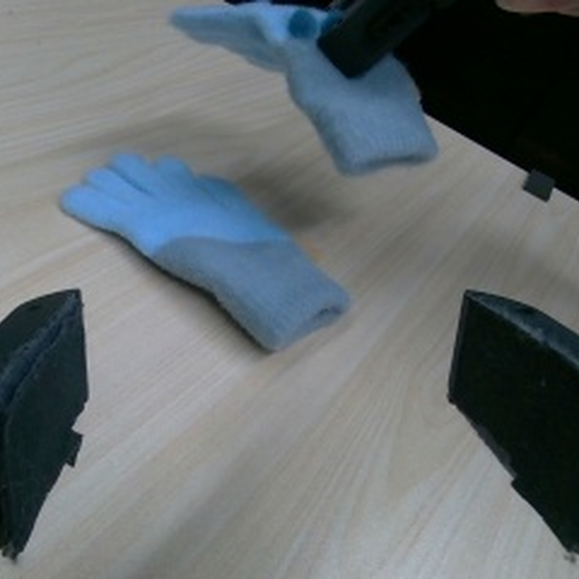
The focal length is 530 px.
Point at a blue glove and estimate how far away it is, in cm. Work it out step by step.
Position in the image: (184, 215)
Edge pixels: (105, 168), (330, 322)
Apparent span = sqrt((330 - 105)^2 + (322 - 168)^2) = 273 px
Actual span: about 13.1 cm
Distance from the camera = focal length * actual span / apparent span = 530 * 13.1 / 273 = 25.4 cm
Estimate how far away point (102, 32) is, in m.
0.388
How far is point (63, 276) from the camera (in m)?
0.210
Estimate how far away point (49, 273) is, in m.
0.209
